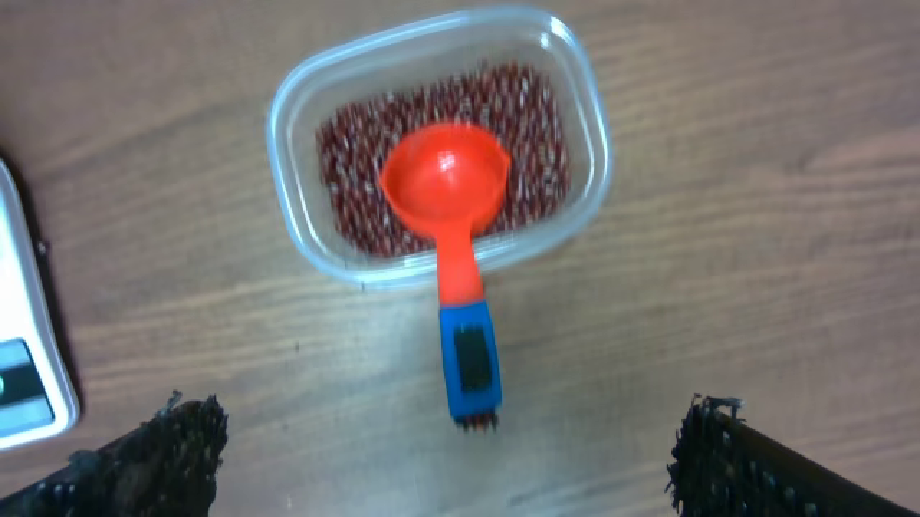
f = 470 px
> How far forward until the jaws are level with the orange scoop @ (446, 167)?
18.6 centimeters
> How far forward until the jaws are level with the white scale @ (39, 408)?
14.3 centimeters
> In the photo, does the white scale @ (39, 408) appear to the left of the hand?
Yes
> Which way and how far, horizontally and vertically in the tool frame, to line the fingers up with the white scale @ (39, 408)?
Left 25.3 centimeters / down 12.9 centimeters
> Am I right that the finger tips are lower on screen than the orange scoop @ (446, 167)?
Yes
